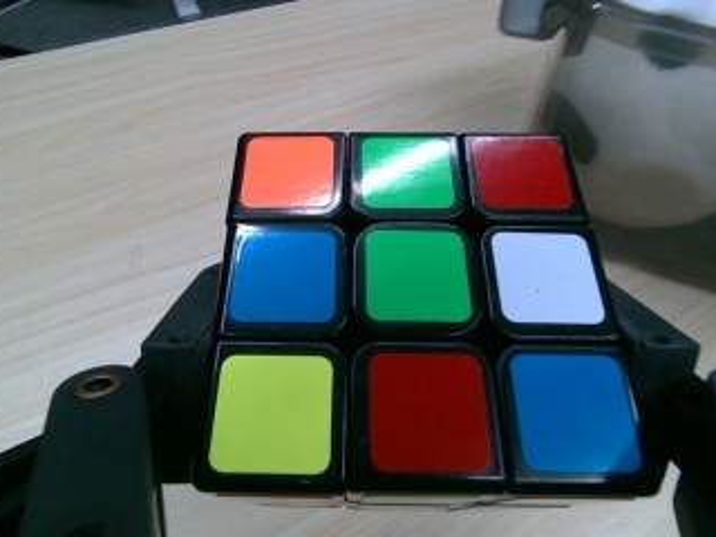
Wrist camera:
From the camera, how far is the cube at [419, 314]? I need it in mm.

75 mm

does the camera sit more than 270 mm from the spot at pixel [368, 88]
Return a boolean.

true

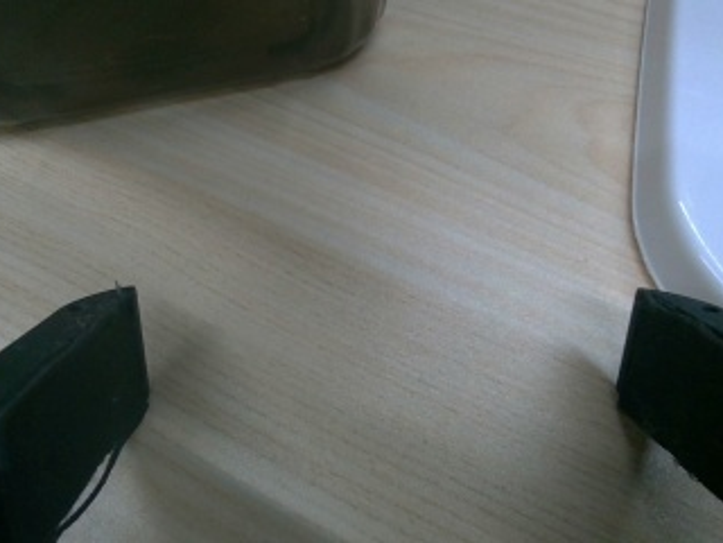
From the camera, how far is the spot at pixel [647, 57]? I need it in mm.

140 mm

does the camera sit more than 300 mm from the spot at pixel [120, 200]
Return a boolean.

false

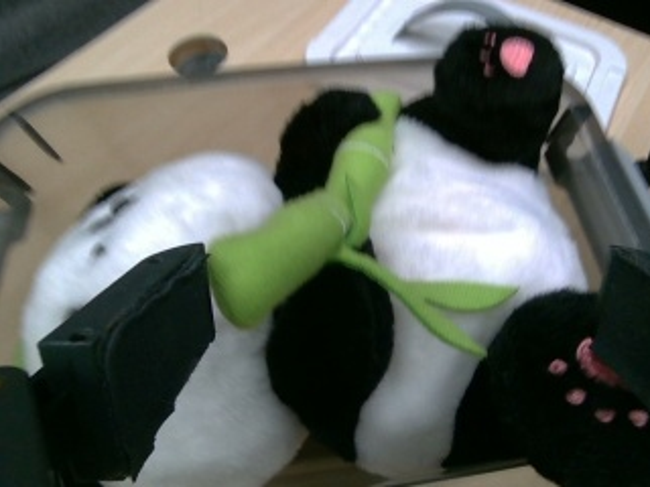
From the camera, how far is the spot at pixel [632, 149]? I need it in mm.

313 mm

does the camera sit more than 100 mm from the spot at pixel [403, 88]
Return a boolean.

true

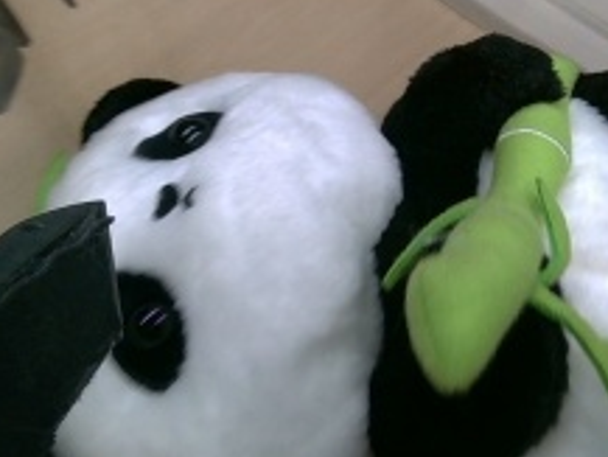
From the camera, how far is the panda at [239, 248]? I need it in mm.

131 mm

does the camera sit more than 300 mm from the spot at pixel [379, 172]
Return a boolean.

false

